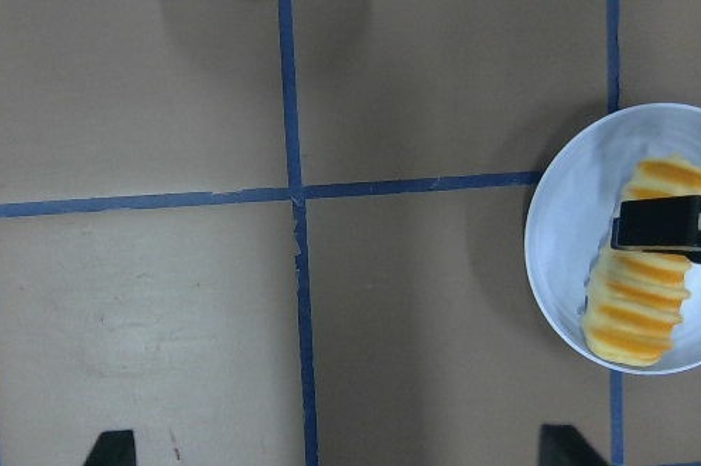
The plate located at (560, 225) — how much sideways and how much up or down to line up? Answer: 0.197 metres to the right, then 0.007 metres up
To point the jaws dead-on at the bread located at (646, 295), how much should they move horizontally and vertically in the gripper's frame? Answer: 0.242 metres to the right, then 0.037 metres down
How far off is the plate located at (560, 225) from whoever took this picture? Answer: about 0.493 metres
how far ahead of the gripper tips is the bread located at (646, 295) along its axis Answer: about 0.293 metres
